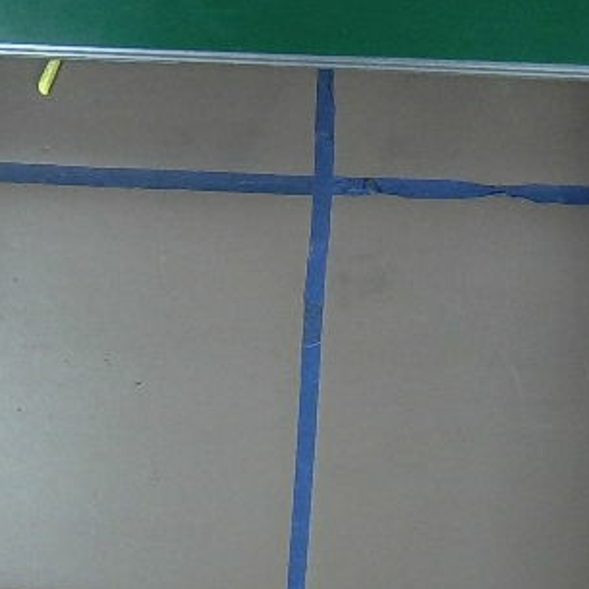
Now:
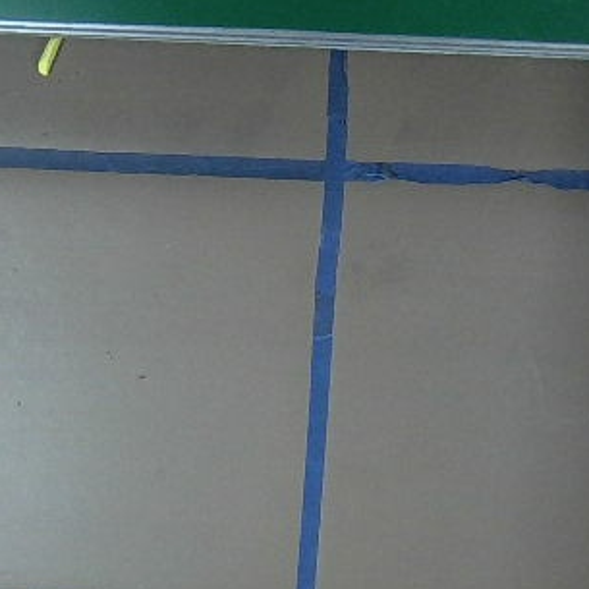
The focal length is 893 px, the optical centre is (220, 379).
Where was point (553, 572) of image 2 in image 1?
[534, 571]
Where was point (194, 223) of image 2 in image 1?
[187, 235]
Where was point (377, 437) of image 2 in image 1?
[364, 441]
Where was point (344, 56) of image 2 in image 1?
[331, 77]
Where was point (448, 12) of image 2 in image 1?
[429, 36]
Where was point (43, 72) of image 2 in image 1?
[43, 91]
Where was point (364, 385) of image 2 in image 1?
[351, 391]
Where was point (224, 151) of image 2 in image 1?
[217, 167]
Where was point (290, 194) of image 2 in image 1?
[280, 207]
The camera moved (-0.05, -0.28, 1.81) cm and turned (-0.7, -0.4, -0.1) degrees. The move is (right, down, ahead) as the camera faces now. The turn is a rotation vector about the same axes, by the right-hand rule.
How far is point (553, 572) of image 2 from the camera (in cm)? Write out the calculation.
Same point in image 1: (534, 571)
Lens distortion: small
Corrected for the turn = (534, 571) rotated by (0.7, 0.4, 0.1) degrees = (540, 561)
Shift in x = 540 - 553 = -13 px
Pixels from centre = 540 - 220 = 320 px
Depth = (focal length × move right - pixels from centre × move ahead) / shift = (893 × (-0.05) - 320 × 1.81) / (-13) = (-44.65 - 579.2) / (-13) = -623.85 / (-13) = 48.0 cm
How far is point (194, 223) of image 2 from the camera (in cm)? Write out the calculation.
Same point in image 1: (187, 235)
Lens distortion: small
Corrected for the turn = (187, 235) rotated by (0.7, 0.4, 0.1) degrees = (193, 224)
Shift in x = 193 - 194 = -1 px, too small to triangulate
Depth by eye ≈ 46.1 cm
